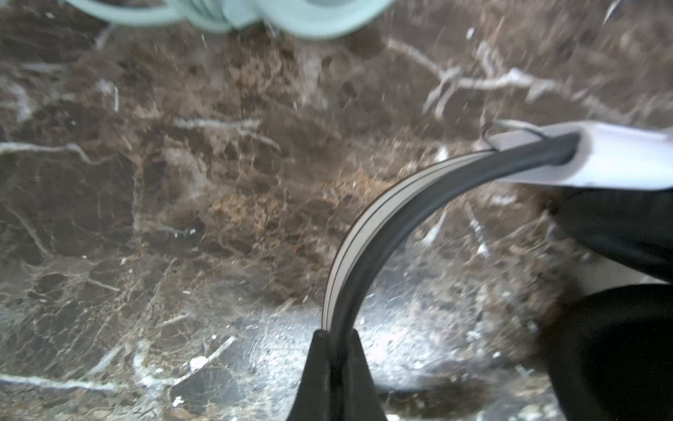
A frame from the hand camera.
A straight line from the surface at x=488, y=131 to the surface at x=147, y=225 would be 0.210 metres long.
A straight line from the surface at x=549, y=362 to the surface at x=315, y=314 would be 0.150 metres long.
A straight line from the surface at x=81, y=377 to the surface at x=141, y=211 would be 0.091 metres long.
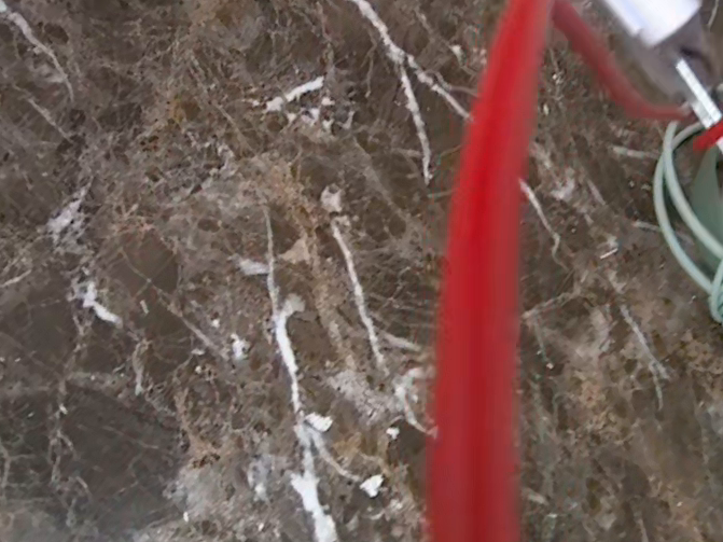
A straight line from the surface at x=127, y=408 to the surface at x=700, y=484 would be 0.286 metres long.
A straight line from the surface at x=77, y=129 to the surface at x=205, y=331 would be 0.131 metres long.
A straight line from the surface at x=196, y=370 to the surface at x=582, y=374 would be 0.195 metres long.
